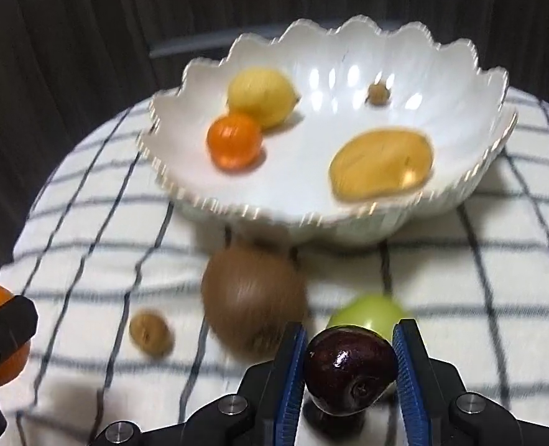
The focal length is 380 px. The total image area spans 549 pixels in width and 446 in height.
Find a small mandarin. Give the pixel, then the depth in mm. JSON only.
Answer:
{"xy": [235, 142], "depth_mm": 298}

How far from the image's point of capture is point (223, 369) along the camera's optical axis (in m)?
0.207

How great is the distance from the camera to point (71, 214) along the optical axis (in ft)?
1.099

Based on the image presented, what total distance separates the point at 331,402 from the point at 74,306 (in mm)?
231

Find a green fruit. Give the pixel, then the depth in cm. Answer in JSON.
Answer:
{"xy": [369, 315], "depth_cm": 16.6}

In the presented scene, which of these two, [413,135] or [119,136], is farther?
[119,136]

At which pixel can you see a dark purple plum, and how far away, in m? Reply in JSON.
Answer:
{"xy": [351, 372], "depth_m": 0.097}

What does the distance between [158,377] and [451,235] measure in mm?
211

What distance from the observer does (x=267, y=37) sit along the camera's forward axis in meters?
0.750

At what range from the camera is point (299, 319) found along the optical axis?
0.625 feet

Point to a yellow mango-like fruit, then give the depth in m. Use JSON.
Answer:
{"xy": [381, 165], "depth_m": 0.246}

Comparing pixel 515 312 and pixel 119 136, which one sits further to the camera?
pixel 119 136

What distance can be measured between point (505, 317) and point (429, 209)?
0.080 metres

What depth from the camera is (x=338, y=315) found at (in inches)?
6.88

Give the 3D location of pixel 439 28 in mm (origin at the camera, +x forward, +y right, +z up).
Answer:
(660, 319, 403)

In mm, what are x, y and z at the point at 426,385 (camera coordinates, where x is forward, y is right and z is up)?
(74, 32, -36)

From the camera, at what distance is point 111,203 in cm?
33.3

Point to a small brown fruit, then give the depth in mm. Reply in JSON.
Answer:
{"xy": [151, 332], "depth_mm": 211}

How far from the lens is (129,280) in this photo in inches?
10.36

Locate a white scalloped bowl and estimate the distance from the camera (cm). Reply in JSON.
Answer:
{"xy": [468, 77], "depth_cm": 27.9}

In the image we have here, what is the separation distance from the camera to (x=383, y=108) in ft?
1.127

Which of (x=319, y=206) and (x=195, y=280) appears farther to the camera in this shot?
(x=319, y=206)

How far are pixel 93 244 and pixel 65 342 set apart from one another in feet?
0.294
